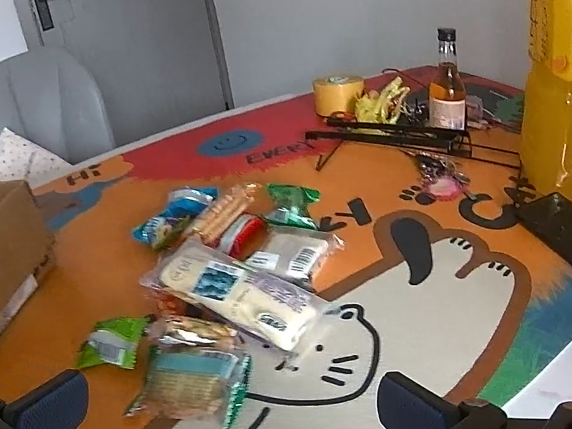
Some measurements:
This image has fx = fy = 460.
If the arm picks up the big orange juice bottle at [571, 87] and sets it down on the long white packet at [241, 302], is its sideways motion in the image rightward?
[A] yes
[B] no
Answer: [B]
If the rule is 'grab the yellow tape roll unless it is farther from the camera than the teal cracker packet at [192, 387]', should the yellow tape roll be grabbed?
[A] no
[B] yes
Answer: [A]
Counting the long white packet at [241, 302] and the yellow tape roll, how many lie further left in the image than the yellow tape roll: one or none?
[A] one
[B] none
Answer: [A]
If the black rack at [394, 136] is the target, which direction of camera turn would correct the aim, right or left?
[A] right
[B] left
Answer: [A]
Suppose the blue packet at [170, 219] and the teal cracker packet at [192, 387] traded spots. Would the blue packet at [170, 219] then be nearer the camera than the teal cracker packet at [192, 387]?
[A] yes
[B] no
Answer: [A]
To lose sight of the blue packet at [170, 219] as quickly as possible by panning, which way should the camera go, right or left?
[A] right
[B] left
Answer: [A]
